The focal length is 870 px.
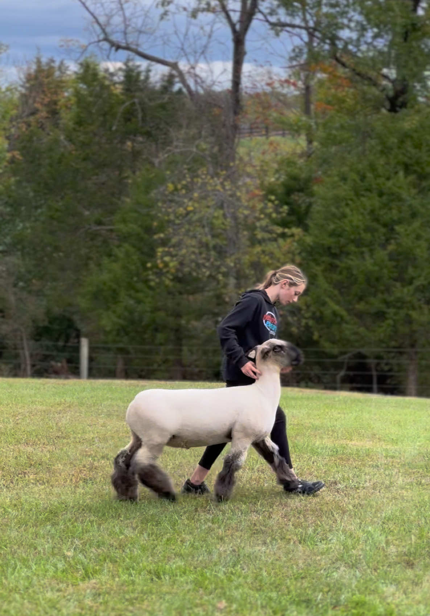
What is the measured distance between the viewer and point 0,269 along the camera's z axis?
35500mm

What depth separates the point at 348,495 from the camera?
23.3 ft

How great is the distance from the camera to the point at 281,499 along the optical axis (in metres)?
6.93

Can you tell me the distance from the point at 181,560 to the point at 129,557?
0.32 metres

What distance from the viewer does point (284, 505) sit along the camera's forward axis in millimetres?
6664

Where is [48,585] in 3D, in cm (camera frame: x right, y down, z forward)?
(-91, 152, 475)

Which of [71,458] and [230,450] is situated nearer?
[230,450]

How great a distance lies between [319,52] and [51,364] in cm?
1582

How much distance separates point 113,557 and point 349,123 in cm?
2567

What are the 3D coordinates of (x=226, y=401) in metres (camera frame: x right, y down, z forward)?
(0.09, 0.71, 6.61)

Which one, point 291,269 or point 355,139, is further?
point 355,139

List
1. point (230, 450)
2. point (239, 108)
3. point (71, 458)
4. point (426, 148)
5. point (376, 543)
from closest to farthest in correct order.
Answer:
1. point (376, 543)
2. point (230, 450)
3. point (71, 458)
4. point (426, 148)
5. point (239, 108)

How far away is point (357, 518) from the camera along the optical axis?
6.33 meters

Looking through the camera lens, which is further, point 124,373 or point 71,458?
point 124,373

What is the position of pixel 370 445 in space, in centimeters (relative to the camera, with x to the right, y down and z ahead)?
(177, 156, 989)

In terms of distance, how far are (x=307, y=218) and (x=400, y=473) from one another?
24294 millimetres

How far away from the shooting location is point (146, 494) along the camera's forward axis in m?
7.05

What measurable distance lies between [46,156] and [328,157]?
13.9 m

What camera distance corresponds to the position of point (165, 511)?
6.43 meters

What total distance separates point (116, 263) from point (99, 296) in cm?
154

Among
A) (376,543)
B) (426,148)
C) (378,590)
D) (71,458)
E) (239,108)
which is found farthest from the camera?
(239,108)

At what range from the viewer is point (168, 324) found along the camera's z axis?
1270 inches

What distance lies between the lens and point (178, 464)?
341 inches
